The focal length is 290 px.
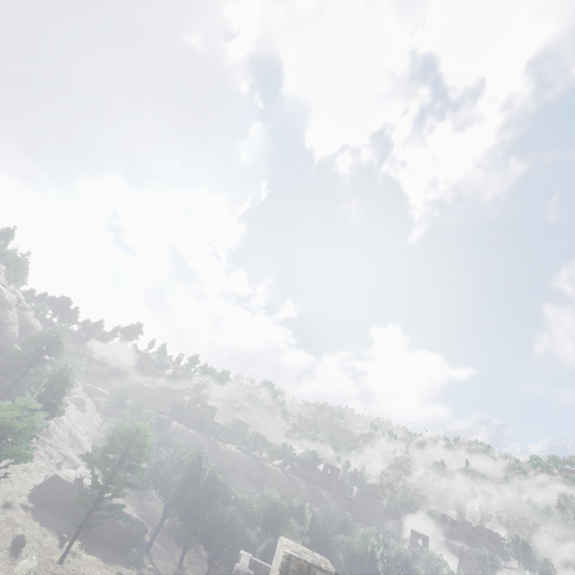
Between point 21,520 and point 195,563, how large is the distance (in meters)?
27.6

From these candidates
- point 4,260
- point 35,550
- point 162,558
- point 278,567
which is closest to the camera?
point 278,567

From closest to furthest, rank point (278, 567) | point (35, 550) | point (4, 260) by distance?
1. point (278, 567)
2. point (35, 550)
3. point (4, 260)

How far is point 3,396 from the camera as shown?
35.2 meters

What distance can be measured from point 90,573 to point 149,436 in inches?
418

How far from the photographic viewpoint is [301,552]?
6.60 metres

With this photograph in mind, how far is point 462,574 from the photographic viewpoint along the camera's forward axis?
185 ft

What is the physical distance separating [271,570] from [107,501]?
35744 millimetres

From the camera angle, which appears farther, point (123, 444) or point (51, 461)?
point (51, 461)

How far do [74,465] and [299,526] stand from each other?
3290 centimetres

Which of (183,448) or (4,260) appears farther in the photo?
(4,260)

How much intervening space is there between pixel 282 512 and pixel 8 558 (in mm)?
28653

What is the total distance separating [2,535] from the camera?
21766 millimetres

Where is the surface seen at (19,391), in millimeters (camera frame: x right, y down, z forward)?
(-39703, 15362, 42562)

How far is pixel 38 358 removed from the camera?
39.0 metres

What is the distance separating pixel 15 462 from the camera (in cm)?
1944

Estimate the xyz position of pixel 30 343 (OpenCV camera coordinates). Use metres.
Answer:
(-35.09, 7.65, 39.19)

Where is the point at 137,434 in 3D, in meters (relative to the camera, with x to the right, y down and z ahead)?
(-14.28, 14.02, 27.44)

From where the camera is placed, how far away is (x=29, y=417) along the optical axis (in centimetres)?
2020

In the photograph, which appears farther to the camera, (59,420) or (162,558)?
(59,420)

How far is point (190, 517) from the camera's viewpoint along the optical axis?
36875mm

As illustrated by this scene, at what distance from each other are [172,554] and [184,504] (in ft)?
33.3

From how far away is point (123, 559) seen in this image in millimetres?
29219
